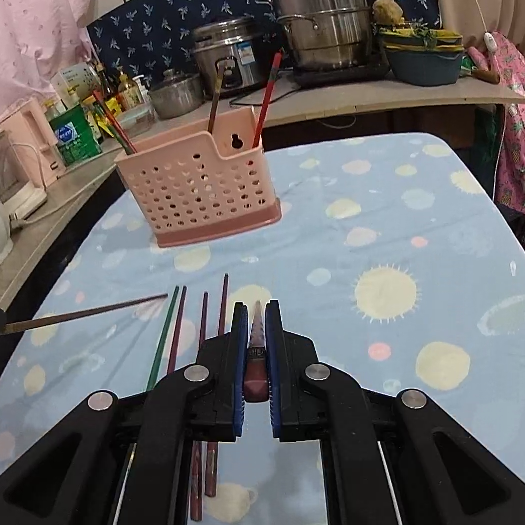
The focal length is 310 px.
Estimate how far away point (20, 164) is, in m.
0.609
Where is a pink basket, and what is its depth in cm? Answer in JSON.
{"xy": [198, 185], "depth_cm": 37.6}
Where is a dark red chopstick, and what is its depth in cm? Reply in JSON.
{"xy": [195, 495], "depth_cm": 17.0}
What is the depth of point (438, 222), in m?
0.321
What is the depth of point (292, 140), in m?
0.733
